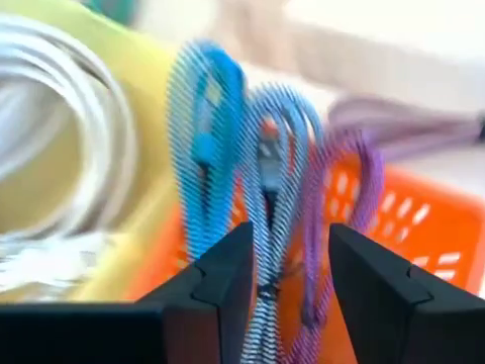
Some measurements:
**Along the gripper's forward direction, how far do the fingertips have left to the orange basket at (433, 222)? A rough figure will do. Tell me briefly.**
The orange basket: 20 millimeters.

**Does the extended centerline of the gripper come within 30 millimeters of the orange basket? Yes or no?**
no

